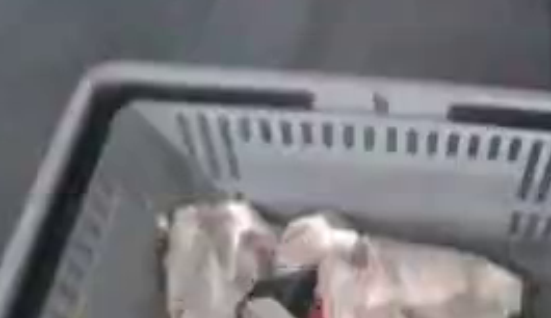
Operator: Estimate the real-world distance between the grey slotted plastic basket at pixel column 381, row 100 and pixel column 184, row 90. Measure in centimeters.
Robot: 13.6cm
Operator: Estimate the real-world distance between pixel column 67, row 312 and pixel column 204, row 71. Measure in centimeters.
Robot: 17.6cm
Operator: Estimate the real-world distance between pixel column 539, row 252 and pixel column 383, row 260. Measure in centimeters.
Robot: 13.8cm
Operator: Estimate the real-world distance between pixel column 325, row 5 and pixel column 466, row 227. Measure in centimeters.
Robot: 34.9cm
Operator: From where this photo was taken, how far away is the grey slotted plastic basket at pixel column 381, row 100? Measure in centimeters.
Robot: 47.5cm
